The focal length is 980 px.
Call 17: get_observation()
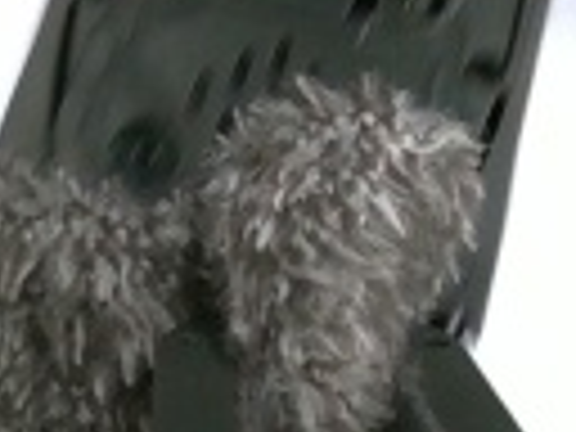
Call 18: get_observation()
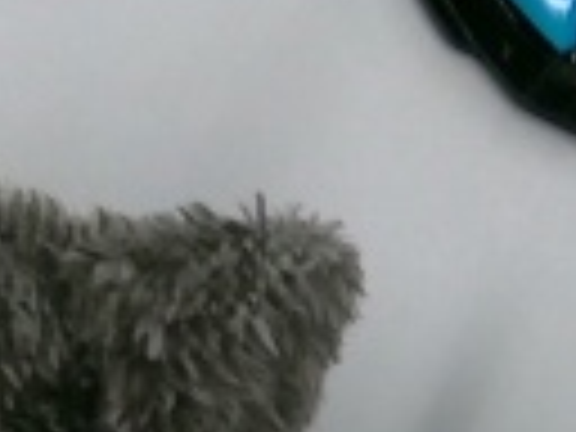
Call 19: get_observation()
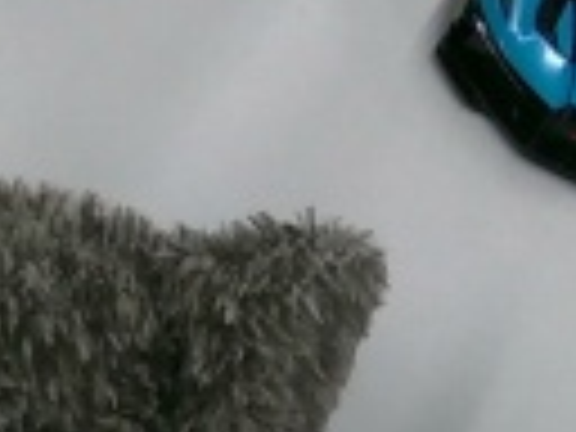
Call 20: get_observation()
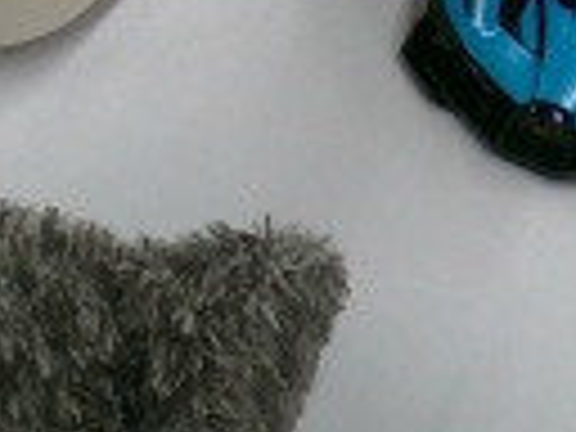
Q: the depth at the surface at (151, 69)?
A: 21.3 centimetres
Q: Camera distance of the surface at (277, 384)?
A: 13.1 centimetres
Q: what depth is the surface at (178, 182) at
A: 19.8 centimetres
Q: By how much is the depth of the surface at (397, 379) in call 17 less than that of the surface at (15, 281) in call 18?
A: 2.6 centimetres
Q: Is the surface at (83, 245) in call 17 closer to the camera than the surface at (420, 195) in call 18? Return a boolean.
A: true
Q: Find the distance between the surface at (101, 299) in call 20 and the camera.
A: 14.6 centimetres
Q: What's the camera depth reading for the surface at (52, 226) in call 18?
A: 12.6 centimetres
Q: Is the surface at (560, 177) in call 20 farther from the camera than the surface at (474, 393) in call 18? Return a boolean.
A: true
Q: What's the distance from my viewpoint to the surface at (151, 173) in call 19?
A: 19.8 centimetres
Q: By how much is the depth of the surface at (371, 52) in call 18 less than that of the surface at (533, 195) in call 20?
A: 2.7 centimetres
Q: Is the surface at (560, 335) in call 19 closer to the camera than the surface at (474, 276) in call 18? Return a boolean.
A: false
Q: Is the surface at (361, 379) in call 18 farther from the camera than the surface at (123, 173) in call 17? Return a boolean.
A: true
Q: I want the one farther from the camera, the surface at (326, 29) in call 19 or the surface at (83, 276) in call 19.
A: the surface at (326, 29) in call 19
